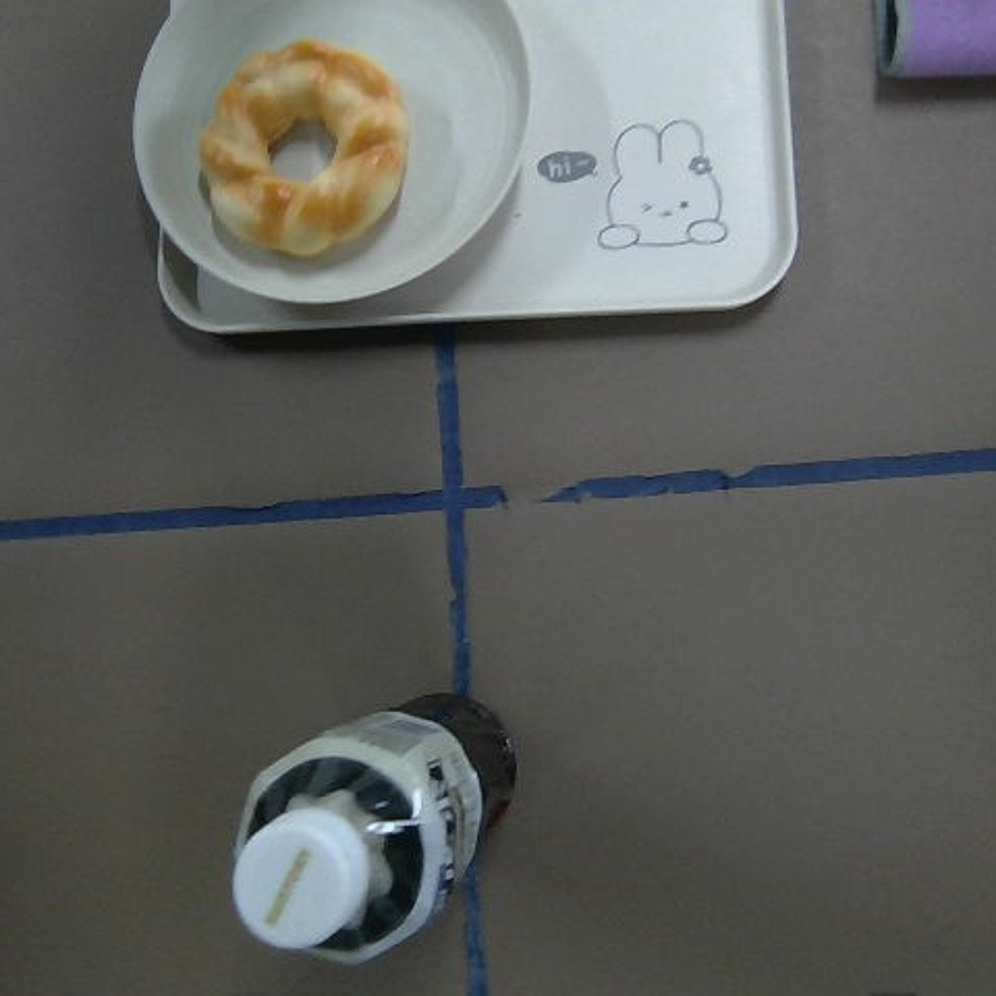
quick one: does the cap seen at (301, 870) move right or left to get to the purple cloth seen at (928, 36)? Right
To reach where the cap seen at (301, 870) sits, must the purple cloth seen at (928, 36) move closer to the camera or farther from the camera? Closer
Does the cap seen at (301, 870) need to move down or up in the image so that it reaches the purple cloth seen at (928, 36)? Up
